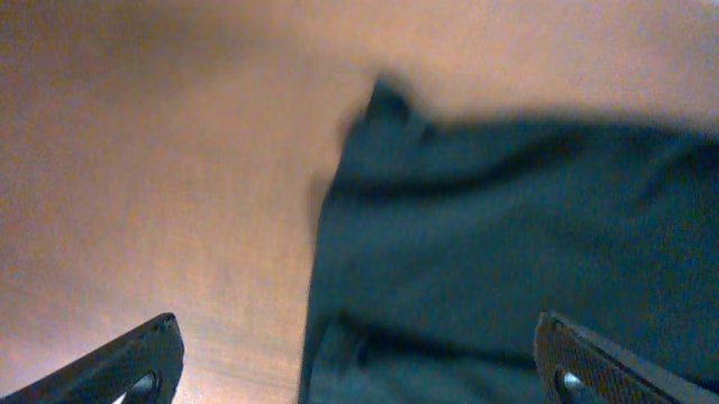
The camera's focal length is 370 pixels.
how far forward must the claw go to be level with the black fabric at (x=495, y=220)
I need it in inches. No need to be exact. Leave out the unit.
7

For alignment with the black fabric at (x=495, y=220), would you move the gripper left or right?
right

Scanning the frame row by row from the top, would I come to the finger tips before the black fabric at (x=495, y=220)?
no

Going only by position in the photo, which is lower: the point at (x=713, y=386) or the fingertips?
the point at (x=713, y=386)

